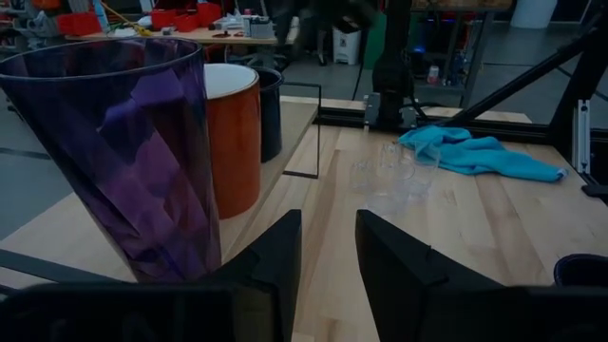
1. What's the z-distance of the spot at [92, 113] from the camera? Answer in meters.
0.14 m
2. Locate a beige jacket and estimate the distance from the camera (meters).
Can't see any beige jacket
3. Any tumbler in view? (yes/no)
Yes
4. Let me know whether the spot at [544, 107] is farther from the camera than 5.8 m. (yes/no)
No
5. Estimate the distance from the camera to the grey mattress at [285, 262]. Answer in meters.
Not in the image
